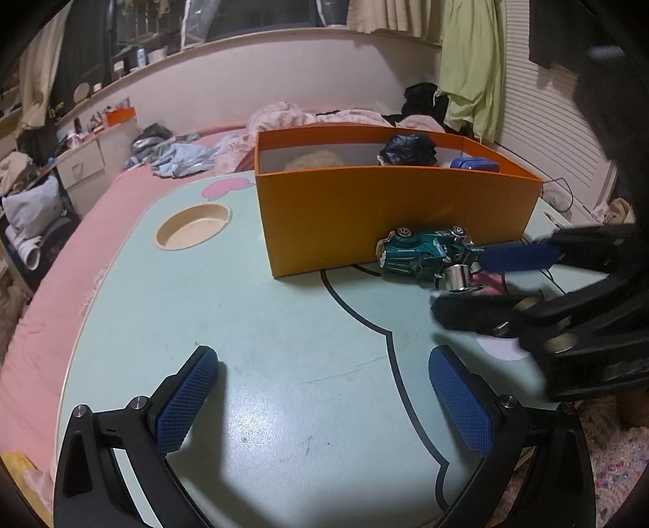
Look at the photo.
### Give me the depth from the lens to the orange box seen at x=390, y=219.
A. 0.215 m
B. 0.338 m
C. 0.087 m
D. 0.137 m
D

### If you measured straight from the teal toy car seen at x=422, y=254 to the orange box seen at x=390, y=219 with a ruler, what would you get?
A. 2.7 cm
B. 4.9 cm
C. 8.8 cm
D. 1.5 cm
A

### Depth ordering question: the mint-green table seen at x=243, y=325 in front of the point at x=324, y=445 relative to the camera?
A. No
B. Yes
A

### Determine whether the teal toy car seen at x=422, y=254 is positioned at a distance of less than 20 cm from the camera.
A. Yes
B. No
A

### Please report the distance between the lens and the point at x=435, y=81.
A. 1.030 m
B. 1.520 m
A

